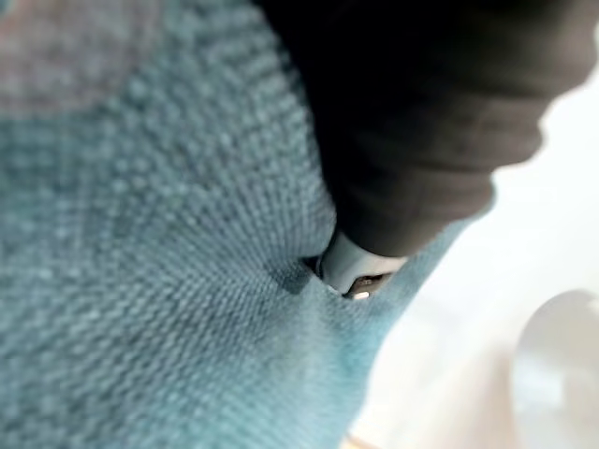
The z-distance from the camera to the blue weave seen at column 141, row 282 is 6.3 centimetres.
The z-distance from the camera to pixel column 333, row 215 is 8.4 centimetres.
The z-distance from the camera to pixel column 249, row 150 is 6.3 centimetres.
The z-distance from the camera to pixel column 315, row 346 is 10.2 centimetres.
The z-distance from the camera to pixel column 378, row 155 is 6.1 centimetres.
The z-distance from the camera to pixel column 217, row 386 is 7.5 centimetres.
